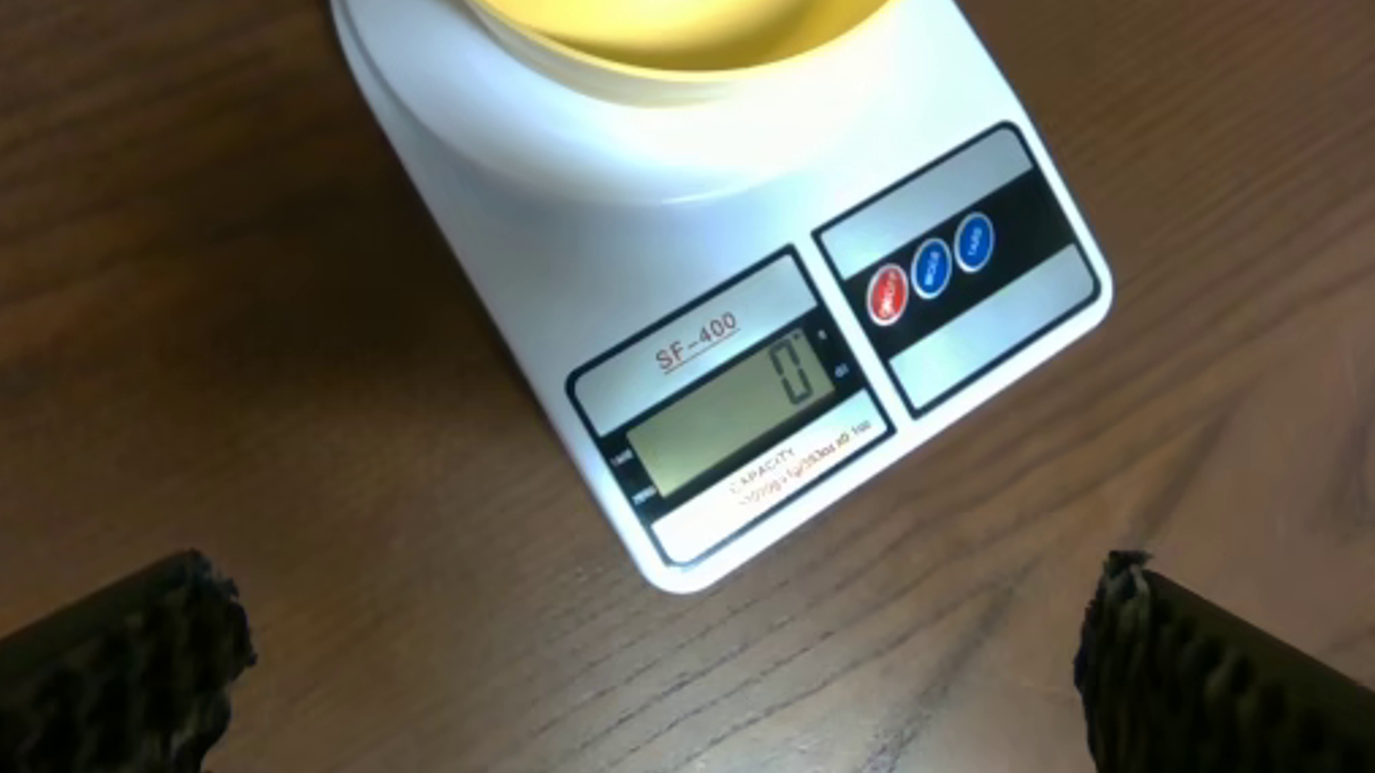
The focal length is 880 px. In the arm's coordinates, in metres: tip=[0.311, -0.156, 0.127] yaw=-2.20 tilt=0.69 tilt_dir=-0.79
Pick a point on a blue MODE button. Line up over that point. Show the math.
Blue MODE button: at (977, 226)
Spot straight below the gripper: (589, 552)
Error right in the picture ≈ 0.099 m
Error up in the picture ≈ 0.086 m
Picture right, in the arm's axes = (cos(yaw), sin(yaw)) = (cos(-2.20), sin(-2.20)) = (-0.589, -0.808)
Picture up, in the arm's axes = (-sin(yaw), cos(yaw)) = (0.808, -0.589)
Move = error right · picture right + error up · picture up = 0.099 · (-0.589, -0.808) + 0.086 · (0.808, -0.589) = (0.011, -0.131) m
Goal = tip + move = (0.311, -0.156) + (0.011, -0.131) = (0.322, -0.287) m
Length of the move = √(0.011² + (-0.131)²) = 0.131 m
Already lined up (within 0.02 m)? 0.131 ≥ 0.02, so no
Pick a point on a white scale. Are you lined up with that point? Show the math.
White scale: at (760, 321)
Spot straight below the gripper: (589, 552)
Error right in the picture ≈ 0.040 m
Error up in the picture ≈ 0.057 m
Picture right, in the arm's axes = (cos(yaw), sin(yaw)) = (cos(-2.20), sin(-2.20)) = (-0.589, -0.808)
Picture up, in the arm's axes = (-sin(yaw), cos(yaw)) = (0.808, -0.589)
Move = error right · picture right + error up · picture up = 0.040 · (-0.589, -0.808) + 0.057 · (0.808, -0.589) = (0.022, -0.066) m
Goal = tip + move = (0.311, -0.156) + (0.022, -0.066) = (0.333, -0.222) m
Length of the move = √(0.022² + (-0.066)²) = 0.070 m
Lined up (within 0.02 m)? 0.070 ≥ 0.02, so no
